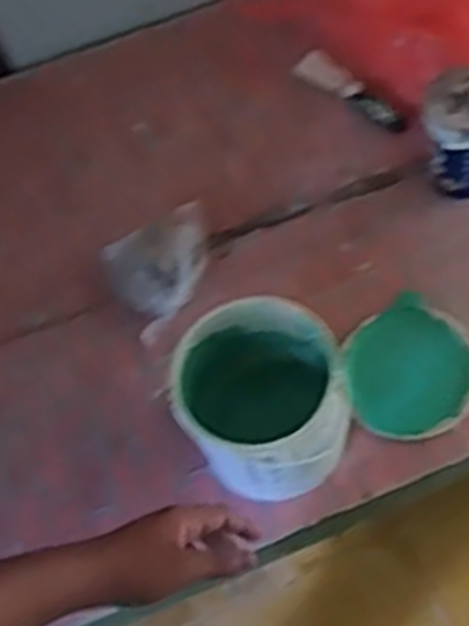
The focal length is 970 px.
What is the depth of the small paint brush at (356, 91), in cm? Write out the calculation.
Edge pixels: (300, 59), (406, 123)
True span parallel to the image plane ≈ 18.1 cm
Span in the image = √((406 - 300)² + (123 - 59)²) = 124 px
Distance = focal length × true span / span in the image = 970 × 18.1 / 124 = 141.6 cm
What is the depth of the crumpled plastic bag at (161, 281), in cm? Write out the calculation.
Edge pixels: (110, 286), (207, 233)
True span parallel to the image plane ≈ 14.5 cm
Span in the image = √((207 - 110)² + (286 - 233)²) = 111 px
Distance = focal length × true span / span in the image = 970 × 14.5 / 111 = 126.7 cm
